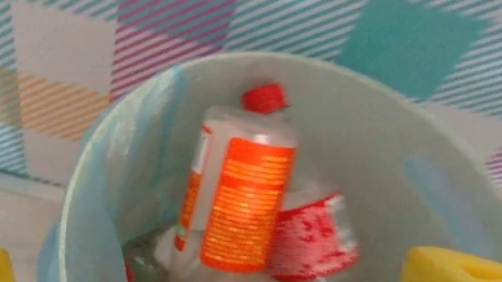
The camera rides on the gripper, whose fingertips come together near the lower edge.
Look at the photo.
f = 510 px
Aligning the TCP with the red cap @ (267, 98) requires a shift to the right.
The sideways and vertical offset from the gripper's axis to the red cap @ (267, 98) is 43mm to the right and 89mm down.
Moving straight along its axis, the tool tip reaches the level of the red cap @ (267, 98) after 237mm.
